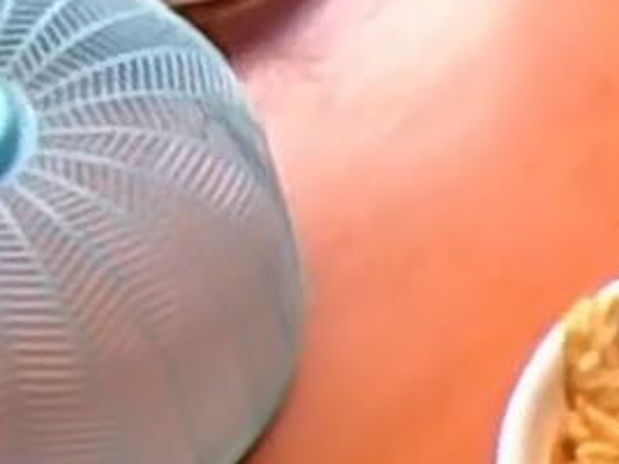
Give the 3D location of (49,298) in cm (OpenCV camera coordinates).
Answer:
(-8.5, 2.2, 58.8)

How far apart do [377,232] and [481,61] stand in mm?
101

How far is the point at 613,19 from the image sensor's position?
792mm

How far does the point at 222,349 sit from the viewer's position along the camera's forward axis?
626mm

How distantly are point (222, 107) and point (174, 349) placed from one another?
100 mm

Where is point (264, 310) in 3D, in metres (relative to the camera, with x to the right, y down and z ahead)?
(-0.017, 0.029, 0.656)

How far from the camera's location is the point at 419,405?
0.678m

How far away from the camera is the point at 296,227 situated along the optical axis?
71.4 cm

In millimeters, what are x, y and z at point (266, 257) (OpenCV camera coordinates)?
(-16, 9, 666)

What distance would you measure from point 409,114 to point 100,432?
0.225m

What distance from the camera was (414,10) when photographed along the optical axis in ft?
2.572

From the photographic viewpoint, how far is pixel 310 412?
67.5 cm

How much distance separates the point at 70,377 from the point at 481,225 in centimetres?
21.0

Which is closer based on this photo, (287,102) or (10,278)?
(10,278)

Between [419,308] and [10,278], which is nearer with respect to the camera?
[10,278]

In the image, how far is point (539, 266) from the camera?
0.721m

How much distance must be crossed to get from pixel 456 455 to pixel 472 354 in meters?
0.049

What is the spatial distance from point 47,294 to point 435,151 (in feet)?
0.720

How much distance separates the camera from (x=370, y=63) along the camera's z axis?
76.5 cm

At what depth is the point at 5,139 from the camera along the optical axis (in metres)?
0.604
